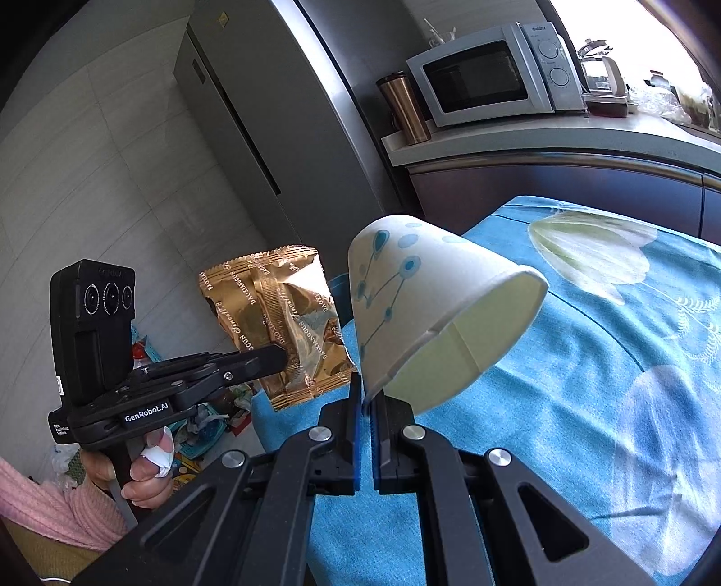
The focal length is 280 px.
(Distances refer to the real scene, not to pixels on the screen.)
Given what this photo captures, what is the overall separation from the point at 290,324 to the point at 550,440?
174 mm

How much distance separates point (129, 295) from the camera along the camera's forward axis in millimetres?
163

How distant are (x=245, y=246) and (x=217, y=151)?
20.46 inches

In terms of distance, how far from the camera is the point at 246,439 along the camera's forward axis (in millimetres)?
1187

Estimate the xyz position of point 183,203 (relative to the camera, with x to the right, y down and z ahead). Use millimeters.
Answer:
(-845, -516, 1044)

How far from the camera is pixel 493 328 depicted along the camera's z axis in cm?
11.5

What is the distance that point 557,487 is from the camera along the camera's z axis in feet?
0.312

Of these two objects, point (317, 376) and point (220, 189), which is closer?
point (317, 376)

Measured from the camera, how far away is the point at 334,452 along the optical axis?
0.072 meters

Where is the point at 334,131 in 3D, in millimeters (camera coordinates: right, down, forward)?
(-70, -447, 581)

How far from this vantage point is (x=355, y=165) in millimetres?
626

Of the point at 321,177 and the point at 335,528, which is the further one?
the point at 321,177

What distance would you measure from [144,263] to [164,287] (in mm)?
159

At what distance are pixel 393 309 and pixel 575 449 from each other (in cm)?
13.2

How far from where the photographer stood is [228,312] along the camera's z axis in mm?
161

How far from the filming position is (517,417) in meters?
0.138

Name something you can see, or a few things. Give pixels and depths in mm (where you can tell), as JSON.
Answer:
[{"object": "fridge", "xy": [253, 135], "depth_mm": 794}, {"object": "floor", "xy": [234, 445]}]

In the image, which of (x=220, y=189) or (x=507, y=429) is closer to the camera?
(x=507, y=429)
